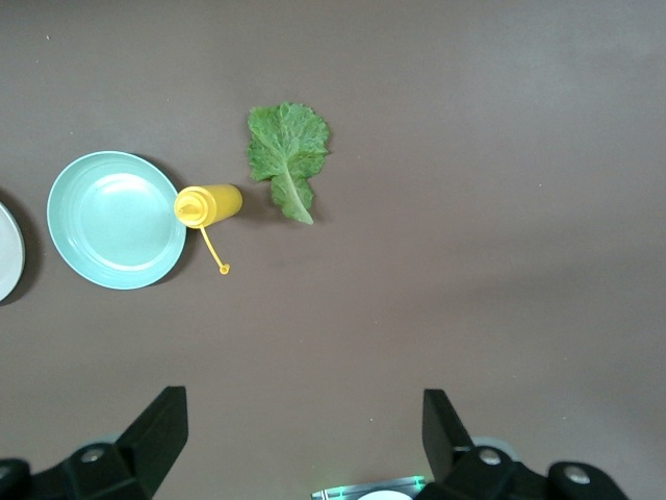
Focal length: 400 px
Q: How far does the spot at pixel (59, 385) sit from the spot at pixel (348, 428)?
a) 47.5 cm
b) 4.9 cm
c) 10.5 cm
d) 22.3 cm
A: a)
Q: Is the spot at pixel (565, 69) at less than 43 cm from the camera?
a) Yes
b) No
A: b)
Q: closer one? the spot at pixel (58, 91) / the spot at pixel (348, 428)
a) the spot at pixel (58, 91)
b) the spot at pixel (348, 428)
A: a)
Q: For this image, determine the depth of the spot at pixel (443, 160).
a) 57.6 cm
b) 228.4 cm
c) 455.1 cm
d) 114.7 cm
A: a)
